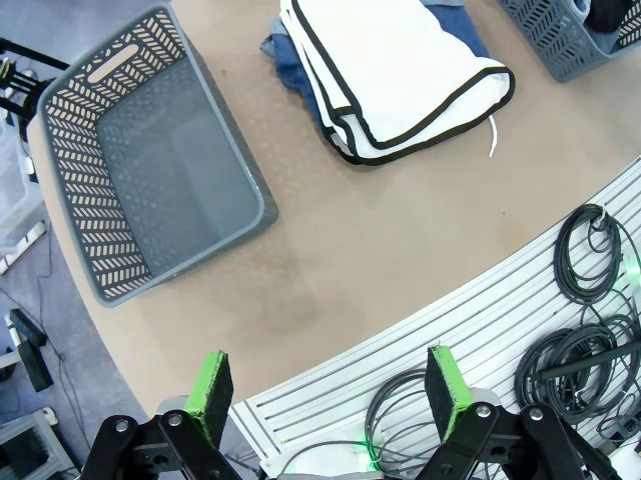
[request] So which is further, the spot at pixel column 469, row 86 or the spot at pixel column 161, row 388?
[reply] The spot at pixel column 161, row 388.
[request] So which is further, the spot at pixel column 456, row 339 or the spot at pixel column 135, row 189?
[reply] The spot at pixel column 456, row 339.
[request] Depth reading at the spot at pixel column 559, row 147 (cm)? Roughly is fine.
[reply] Around 42 cm.
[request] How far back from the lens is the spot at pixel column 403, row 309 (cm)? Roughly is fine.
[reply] Around 45 cm.
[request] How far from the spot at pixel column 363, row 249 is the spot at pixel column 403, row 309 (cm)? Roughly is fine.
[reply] Around 9 cm.
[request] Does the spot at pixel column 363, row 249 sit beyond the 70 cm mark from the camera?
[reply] No.
